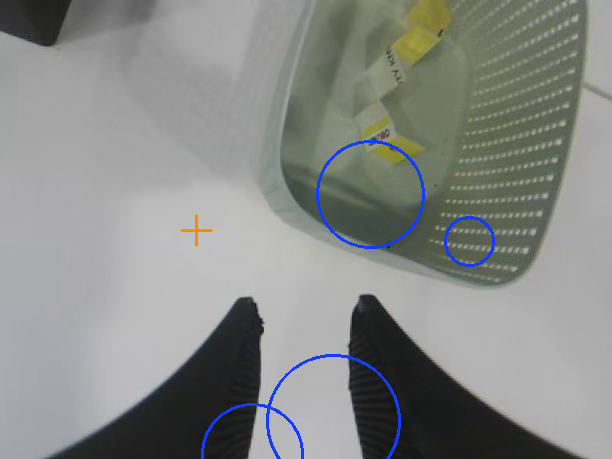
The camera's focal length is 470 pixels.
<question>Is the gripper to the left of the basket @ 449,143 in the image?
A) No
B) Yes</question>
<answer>B</answer>
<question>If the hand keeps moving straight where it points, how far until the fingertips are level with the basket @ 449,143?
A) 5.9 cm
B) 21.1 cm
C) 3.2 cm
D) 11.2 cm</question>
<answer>B</answer>
